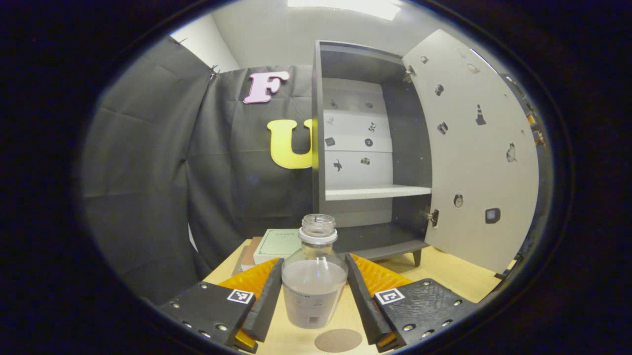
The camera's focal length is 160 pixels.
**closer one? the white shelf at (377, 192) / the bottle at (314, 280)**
Going with the bottle.

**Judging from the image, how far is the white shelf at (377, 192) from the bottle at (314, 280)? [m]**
My estimate is 0.35 m.

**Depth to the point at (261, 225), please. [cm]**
80 cm from the camera.

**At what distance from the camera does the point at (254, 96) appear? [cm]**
It's 82 cm away.

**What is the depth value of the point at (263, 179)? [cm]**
Approximately 79 cm.

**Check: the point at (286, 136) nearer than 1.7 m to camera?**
yes

